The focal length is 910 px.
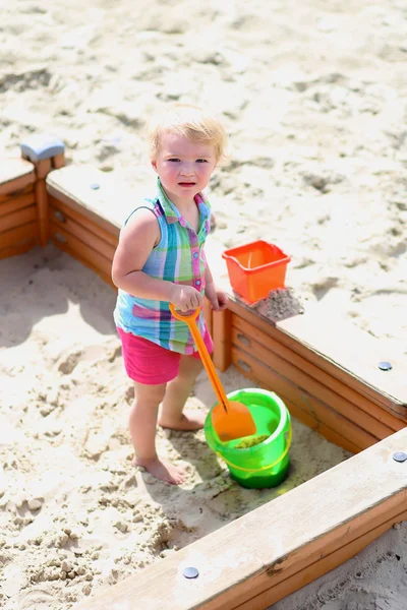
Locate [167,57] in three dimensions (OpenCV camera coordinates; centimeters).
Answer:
(-16, -110, 402)

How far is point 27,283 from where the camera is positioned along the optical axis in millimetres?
3082

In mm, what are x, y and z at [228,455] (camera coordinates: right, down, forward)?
(63, 382, 2289)

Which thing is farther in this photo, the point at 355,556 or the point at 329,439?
the point at 329,439

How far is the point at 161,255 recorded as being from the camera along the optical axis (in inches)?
84.5

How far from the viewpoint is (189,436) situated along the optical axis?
8.45 ft

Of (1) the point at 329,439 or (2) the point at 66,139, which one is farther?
(2) the point at 66,139

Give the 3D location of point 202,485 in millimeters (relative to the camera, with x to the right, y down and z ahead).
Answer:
(-1, 479, 2402)

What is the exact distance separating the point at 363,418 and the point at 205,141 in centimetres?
81

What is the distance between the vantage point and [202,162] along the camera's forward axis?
2.07 metres

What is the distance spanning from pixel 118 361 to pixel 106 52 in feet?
6.06

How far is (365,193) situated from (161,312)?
1.26 m

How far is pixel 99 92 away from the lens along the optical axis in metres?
3.80

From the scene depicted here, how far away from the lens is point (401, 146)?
3.43 m

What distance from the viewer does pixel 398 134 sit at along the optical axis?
3482 millimetres

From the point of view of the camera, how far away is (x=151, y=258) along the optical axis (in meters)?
2.15

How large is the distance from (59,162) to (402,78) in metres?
1.63

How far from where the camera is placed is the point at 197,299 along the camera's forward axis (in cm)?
205

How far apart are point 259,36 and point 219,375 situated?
2.08m

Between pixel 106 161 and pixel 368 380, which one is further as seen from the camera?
pixel 106 161

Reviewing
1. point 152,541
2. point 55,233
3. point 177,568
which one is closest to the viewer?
point 177,568

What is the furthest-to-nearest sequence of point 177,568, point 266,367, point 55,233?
point 55,233 → point 266,367 → point 177,568

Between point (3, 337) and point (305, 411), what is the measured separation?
99 centimetres
